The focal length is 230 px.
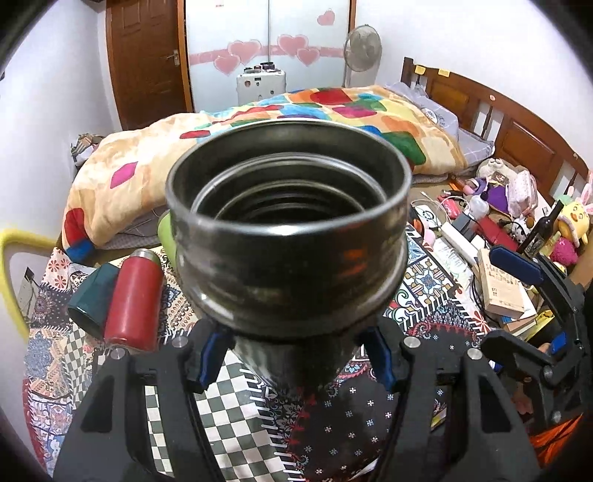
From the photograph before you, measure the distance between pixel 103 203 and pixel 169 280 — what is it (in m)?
0.394

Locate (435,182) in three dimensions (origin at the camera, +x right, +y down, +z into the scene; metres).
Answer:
(0.577, -0.231, 0.801)

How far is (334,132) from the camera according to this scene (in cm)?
9.9

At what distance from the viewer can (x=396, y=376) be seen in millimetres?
61

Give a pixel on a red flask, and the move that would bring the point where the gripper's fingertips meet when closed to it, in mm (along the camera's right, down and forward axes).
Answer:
(133, 296), offset (-169, 26, 57)

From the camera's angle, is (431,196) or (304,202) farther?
(431,196)

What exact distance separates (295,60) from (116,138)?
1.737 metres

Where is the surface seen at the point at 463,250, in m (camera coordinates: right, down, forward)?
(0.449, 0.032, 0.495)

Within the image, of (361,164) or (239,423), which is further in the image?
(239,423)

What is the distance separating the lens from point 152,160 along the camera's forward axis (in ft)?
1.518

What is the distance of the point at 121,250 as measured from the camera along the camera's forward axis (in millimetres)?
518

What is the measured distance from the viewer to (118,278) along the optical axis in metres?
0.197

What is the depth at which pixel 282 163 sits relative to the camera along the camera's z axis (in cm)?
11.0

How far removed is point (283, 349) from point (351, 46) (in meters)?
1.855

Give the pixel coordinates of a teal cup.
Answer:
(92, 300)

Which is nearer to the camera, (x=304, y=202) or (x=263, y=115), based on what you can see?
(x=304, y=202)

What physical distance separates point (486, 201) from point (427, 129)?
0.462m

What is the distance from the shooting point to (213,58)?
4.478 feet

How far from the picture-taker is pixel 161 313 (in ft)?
0.759
